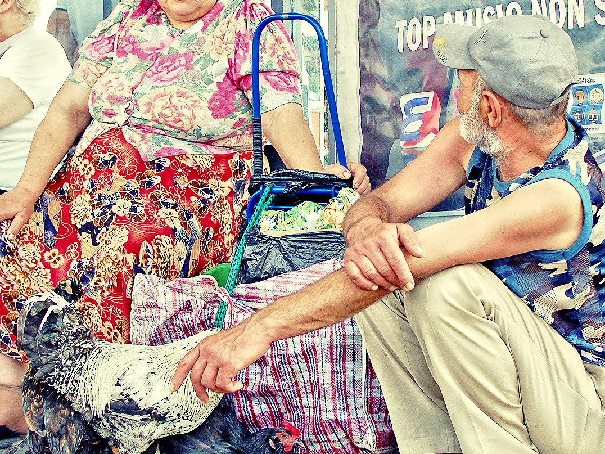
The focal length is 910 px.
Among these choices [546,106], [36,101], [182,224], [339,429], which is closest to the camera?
[546,106]

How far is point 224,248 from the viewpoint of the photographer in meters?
3.21

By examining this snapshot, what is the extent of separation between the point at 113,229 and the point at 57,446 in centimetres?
80

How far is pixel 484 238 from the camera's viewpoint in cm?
213

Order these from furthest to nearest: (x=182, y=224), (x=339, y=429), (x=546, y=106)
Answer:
(x=182, y=224), (x=339, y=429), (x=546, y=106)

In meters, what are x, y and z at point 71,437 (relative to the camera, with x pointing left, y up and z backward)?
(0.63, -0.58, -2.49)

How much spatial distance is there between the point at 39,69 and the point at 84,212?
1.04 m

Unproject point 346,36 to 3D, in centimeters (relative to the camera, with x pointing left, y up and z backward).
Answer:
(-17, 72, -341)

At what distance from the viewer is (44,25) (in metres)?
4.81

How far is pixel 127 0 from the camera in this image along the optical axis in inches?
161

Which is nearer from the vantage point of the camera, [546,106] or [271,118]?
[546,106]

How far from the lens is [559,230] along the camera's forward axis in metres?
2.16

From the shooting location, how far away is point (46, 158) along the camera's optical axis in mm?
3419

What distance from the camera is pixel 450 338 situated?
2.15 metres

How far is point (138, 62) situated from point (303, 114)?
0.69 metres

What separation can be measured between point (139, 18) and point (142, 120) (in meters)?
0.48

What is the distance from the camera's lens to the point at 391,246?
2102mm

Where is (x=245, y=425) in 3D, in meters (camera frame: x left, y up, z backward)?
(0.17, -0.57, -2.63)

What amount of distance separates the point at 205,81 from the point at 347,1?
2.04 ft

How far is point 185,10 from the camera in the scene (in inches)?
133

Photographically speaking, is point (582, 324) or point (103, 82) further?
point (103, 82)

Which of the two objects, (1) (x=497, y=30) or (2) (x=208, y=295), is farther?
(2) (x=208, y=295)

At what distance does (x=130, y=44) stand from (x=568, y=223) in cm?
196
